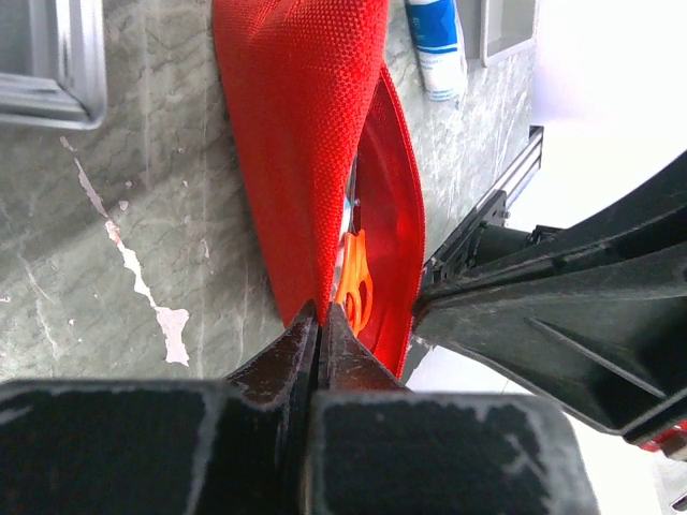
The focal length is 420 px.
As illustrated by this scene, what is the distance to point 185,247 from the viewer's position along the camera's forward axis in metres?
0.205

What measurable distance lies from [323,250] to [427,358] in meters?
0.396

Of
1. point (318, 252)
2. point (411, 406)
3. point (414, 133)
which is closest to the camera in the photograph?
point (411, 406)

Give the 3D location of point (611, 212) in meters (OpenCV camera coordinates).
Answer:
(0.089, -0.016, 0.139)

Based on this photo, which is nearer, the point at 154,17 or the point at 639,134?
the point at 154,17

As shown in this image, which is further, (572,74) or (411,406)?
(572,74)

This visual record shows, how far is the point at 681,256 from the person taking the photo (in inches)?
4.60

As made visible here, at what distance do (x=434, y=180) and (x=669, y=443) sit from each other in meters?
0.302

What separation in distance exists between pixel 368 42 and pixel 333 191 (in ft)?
0.138

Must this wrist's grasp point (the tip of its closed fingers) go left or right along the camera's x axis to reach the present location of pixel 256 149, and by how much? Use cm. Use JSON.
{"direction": "left", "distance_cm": 3.7}

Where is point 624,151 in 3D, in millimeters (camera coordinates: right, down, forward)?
(424, -164, 626)

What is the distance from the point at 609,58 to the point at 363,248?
0.596 m

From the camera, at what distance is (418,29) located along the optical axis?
30.7 cm

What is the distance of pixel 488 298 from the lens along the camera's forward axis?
13.5 centimetres

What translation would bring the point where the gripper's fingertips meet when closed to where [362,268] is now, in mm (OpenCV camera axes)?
(8, -15, 37)

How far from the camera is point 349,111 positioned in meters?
0.120

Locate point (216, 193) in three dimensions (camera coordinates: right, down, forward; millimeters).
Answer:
(-64, -34, 212)

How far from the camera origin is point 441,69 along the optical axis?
322mm

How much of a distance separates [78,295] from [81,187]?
0.044m

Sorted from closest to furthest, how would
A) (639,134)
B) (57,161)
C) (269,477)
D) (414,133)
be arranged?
(269,477)
(57,161)
(414,133)
(639,134)

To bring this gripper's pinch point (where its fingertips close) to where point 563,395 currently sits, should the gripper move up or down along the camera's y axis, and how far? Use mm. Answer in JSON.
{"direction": "down", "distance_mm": 28}

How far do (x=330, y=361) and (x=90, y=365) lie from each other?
0.141 metres

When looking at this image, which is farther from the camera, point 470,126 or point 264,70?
point 470,126

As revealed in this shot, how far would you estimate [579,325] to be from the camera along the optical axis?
0.134 metres

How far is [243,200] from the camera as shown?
0.743 feet

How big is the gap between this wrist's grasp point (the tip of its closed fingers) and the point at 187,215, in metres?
0.101

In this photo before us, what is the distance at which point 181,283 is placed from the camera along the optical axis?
0.682 ft
